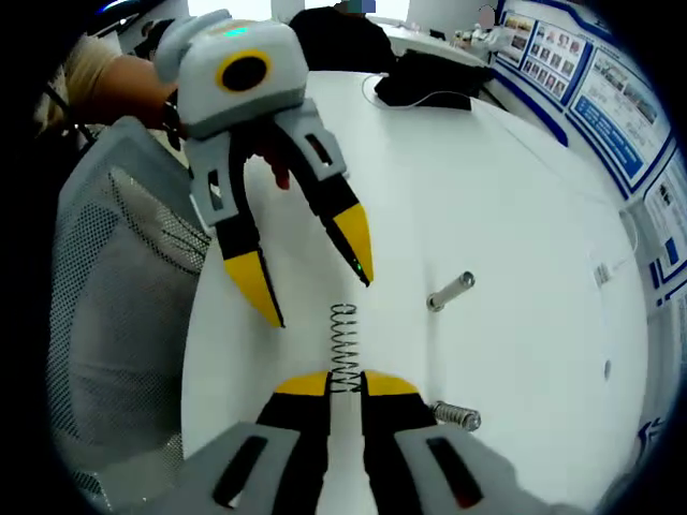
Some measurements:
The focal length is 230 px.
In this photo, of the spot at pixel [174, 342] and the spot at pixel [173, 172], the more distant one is the spot at pixel [174, 342].
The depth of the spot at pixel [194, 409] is 5 inches.
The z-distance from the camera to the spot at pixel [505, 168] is 11 inches.
